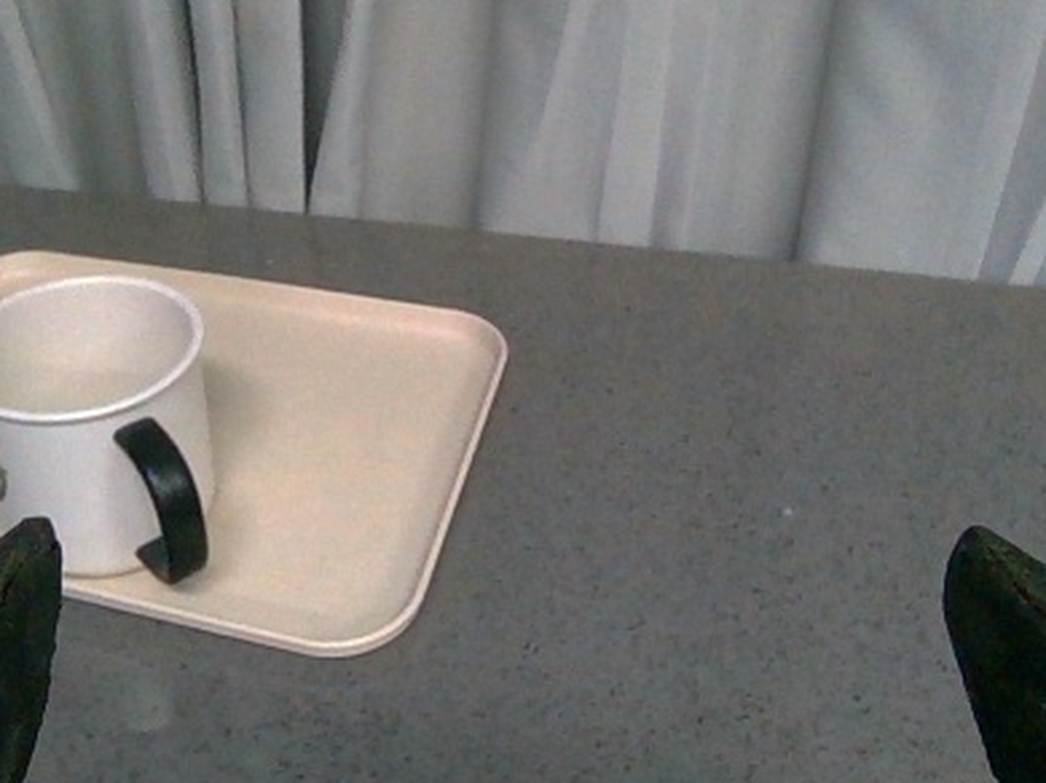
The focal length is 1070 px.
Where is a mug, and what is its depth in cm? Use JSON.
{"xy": [68, 422], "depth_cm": 37.5}
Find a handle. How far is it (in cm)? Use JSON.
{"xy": [164, 500], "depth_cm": 36.8}
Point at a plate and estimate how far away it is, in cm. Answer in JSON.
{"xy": [363, 465], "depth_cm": 47.7}
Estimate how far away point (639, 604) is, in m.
0.407
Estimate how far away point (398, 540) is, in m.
0.437
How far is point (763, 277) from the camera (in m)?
0.622
